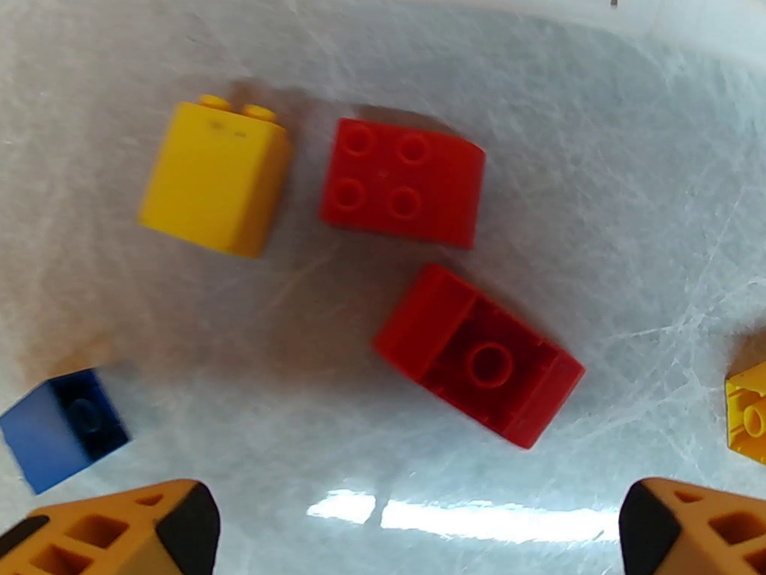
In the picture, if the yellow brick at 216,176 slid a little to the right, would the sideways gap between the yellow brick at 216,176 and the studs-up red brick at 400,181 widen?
No
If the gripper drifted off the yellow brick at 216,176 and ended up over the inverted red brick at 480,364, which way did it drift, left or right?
Right
